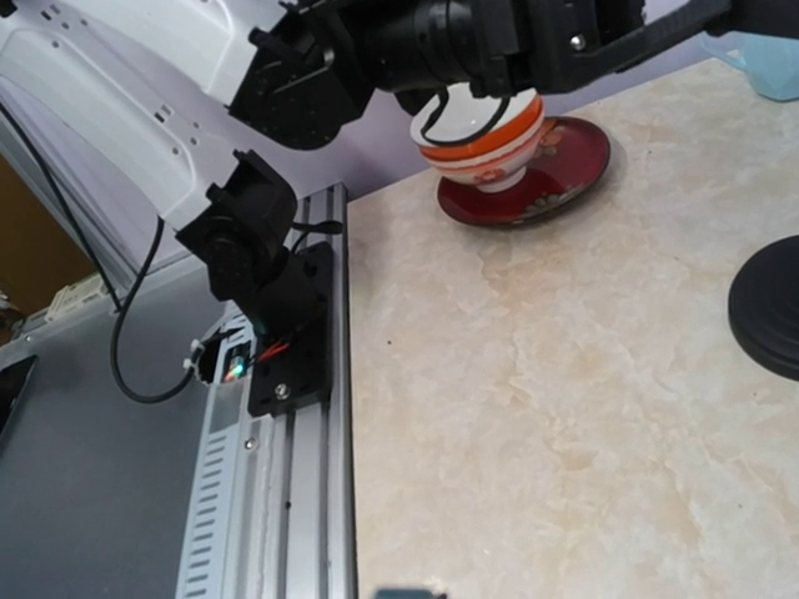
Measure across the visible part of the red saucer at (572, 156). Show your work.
Actual size ≈ 15.3 cm
Edge pixels: (456, 220), (606, 135)
Apparent size = sqrt((606 - 456)^2 + (220 - 135)^2) = 172 px
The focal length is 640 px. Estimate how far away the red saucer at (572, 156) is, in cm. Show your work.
Depth = focal length * actual size / apparent size = 640 * 15.3 / 172 = 56.9 cm
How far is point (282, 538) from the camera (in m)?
0.397
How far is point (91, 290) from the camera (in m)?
0.778
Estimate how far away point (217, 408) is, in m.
0.517
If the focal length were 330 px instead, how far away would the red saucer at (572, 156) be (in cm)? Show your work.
Depth = focal length * actual size / apparent size = 330 * 15.3 / 172 = 29.4 cm
